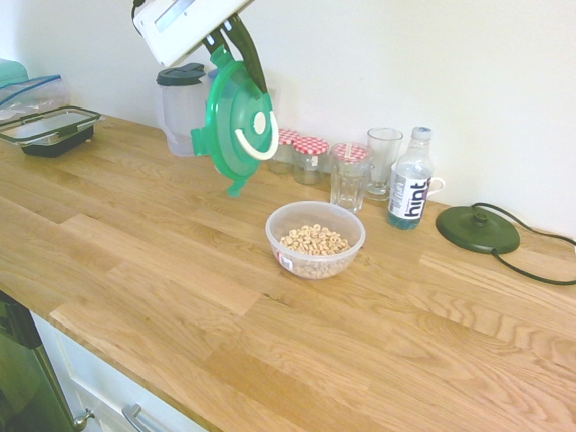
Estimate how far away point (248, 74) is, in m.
0.507
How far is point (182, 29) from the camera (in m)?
0.501
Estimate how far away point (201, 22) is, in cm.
48.8
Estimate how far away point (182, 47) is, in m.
0.512
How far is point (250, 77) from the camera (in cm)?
50.8
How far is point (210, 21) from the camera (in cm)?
48.3
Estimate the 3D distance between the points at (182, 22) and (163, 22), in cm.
3.0
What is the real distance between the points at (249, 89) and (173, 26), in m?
0.125
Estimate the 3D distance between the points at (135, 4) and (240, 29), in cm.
15.0
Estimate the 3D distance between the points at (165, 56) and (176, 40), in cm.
2.9
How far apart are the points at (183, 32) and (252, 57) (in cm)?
9.4
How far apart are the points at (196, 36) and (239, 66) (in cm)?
6.5
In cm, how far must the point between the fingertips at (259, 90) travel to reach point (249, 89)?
1.5
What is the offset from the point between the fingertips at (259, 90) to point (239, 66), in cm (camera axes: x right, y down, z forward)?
-2.6, -2.8, -1.5
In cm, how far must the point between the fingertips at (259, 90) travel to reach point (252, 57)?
4.4
